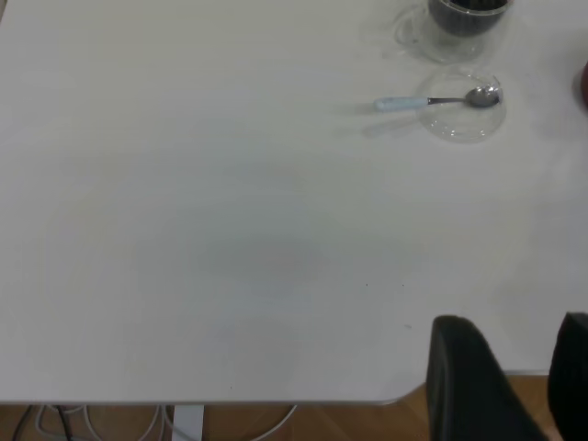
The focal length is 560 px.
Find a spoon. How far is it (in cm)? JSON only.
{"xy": [484, 96], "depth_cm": 56.6}
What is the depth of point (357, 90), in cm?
57.1
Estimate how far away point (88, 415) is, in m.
1.089
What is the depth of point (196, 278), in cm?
48.5
